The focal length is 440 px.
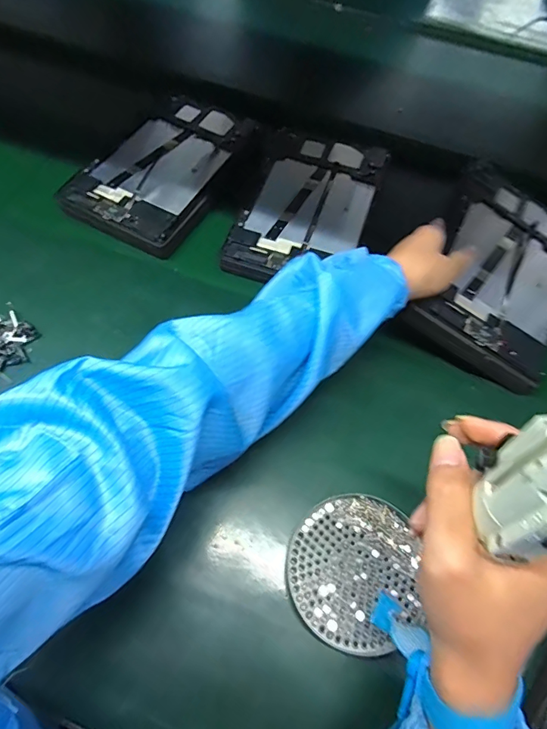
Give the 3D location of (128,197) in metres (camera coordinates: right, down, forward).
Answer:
(-0.173, -0.200, 0.523)

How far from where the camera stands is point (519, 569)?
0.193 meters

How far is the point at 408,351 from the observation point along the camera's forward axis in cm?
43.1

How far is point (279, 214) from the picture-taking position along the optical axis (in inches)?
20.79

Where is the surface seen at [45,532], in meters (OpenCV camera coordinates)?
(-0.102, 0.075, 0.196)

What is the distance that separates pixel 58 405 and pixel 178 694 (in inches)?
10.12

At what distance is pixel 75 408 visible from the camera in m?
0.223

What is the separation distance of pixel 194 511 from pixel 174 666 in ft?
0.371

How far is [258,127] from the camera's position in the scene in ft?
1.928

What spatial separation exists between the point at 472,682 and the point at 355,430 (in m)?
0.238

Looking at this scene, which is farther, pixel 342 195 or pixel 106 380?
pixel 342 195

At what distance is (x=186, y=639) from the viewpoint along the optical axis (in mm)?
345

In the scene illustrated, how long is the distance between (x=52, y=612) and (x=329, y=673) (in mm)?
216

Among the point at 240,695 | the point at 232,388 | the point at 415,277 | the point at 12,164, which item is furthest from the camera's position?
the point at 12,164

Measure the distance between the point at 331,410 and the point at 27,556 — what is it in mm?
295

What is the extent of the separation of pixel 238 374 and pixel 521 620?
20.0 centimetres

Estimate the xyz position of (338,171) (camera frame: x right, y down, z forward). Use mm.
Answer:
(84, -248, 562)

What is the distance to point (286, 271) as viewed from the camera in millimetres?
383

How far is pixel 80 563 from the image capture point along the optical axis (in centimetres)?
20.6

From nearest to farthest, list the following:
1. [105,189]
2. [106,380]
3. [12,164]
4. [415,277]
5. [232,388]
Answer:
[106,380] < [232,388] < [415,277] < [105,189] < [12,164]

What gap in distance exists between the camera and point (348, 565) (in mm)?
358

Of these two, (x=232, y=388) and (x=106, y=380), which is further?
(x=232, y=388)

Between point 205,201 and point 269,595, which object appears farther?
point 205,201
